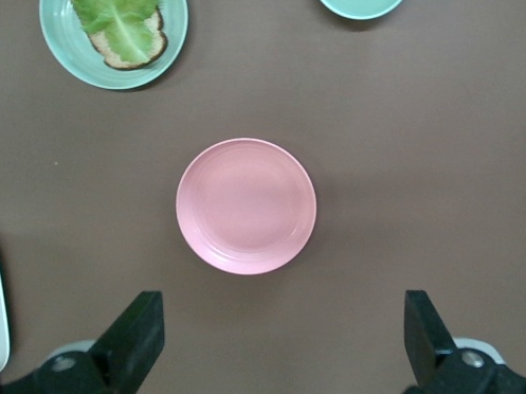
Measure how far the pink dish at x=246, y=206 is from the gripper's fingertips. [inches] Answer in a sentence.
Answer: The straight-line distance between the gripper tips and the pink dish is 17.6 inches.
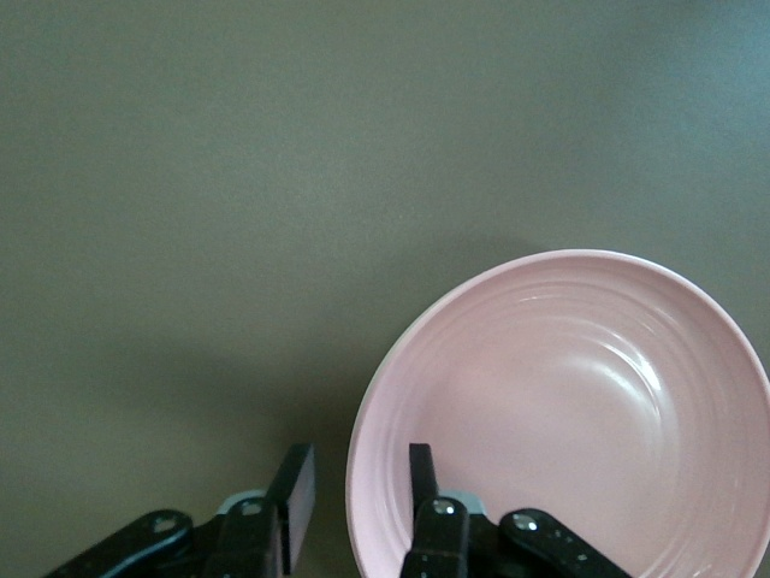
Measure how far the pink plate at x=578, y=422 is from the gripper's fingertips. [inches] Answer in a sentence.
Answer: The straight-line distance between the gripper tips and the pink plate at x=578, y=422 is 4.5 inches.
